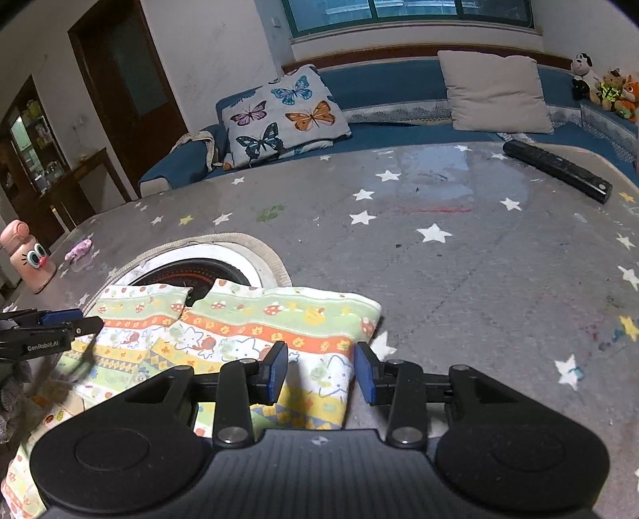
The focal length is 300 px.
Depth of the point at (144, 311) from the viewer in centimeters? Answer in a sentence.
By my estimate, the point at (144, 311) is 25.8 cm from the camera.

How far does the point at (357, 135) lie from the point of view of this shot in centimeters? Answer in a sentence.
From the lens, the point at (357, 135) is about 138.5 cm away.

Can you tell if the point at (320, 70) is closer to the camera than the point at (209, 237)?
No

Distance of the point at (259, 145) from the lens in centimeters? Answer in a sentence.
Looking through the camera, the point at (259, 145) is about 133.2 cm away.

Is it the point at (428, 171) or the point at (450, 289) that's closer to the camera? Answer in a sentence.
Checking the point at (428, 171) against the point at (450, 289), the one with less depth is the point at (450, 289).

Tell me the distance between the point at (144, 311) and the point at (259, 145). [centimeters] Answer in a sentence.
The segment joining the point at (144, 311) and the point at (259, 145) has a length of 127.5 cm.

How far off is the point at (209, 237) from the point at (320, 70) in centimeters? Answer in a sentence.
The 3D distance between the point at (320, 70) and the point at (209, 237) comes to 154.9 cm.

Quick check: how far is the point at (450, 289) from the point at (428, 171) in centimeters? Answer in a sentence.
The point at (450, 289) and the point at (428, 171) are 18.9 cm apart.

